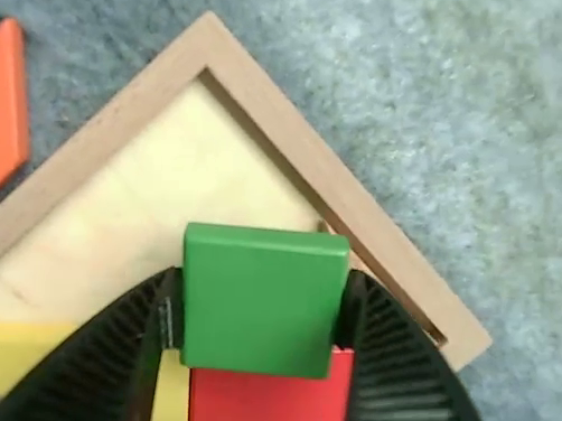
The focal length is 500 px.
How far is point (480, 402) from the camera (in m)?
0.155
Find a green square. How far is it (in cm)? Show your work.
Location: (263, 289)
Edges: (185, 295), (339, 307)
Size in pixels = √((339 - 185)² + (307 - 295)²) = 154 px
True size ≈ 3.5 cm
Distance = focal length × true size / size in pixels = 500 × 3.5 / 154 = 11.4 cm
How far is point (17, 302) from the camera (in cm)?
13.7
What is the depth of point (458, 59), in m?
0.133
